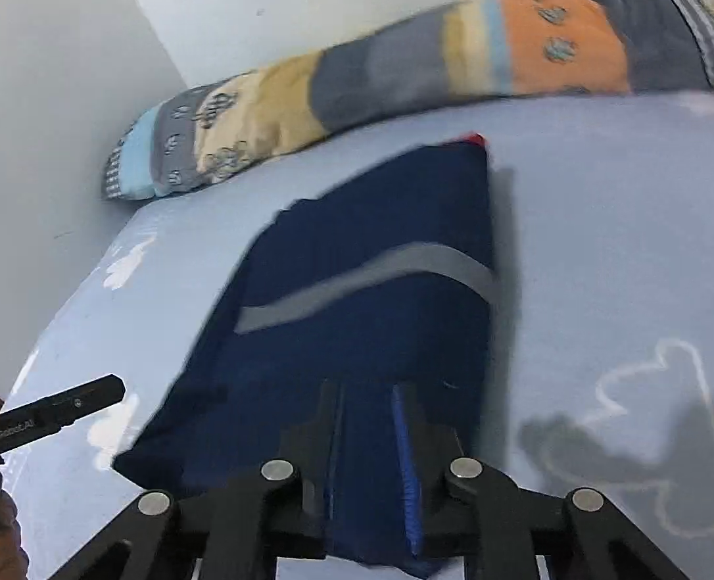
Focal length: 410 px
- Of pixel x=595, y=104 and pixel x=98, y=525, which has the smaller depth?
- Pixel x=98, y=525.
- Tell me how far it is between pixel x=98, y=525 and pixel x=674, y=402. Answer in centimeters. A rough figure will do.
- 50 cm.
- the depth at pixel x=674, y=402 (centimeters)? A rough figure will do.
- 18 cm.
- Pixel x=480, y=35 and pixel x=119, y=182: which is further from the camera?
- Pixel x=119, y=182.
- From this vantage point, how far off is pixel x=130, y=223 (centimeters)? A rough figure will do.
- 84 cm.
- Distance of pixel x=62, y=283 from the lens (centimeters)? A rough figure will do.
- 73 cm.
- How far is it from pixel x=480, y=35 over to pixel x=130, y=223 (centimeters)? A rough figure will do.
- 82 cm.
